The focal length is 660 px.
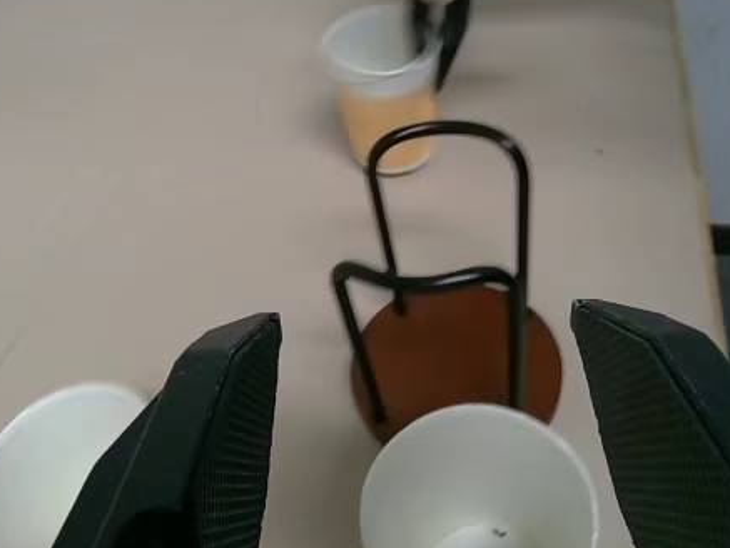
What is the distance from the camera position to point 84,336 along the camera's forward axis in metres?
0.361

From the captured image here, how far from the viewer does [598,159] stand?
0.376 meters

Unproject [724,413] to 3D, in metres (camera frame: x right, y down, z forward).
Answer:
(0.036, 0.014, 0.067)

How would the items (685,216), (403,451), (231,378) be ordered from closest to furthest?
(231,378), (403,451), (685,216)

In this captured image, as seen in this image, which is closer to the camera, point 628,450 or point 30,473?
point 628,450

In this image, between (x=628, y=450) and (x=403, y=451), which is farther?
(x=403, y=451)

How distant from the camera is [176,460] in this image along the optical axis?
65 millimetres

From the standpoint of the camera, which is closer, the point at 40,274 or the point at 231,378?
the point at 231,378

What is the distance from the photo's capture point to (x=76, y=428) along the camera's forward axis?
0.250 metres

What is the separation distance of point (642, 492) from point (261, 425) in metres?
0.049

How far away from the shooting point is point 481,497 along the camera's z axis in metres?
0.241

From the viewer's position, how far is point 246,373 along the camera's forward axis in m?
0.082

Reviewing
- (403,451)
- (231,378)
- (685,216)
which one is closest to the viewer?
(231,378)

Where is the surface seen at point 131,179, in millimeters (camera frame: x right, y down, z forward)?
(-158, -64, 437)

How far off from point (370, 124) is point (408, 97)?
2.8cm

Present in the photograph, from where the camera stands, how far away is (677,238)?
1.119ft

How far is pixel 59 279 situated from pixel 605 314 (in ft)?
1.211

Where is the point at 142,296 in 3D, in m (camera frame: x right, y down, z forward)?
(-0.126, 0.013, 0.373)

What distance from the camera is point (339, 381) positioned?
302 mm

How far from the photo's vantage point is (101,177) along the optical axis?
1.458 feet

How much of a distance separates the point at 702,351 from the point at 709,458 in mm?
15

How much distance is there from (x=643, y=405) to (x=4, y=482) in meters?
0.238
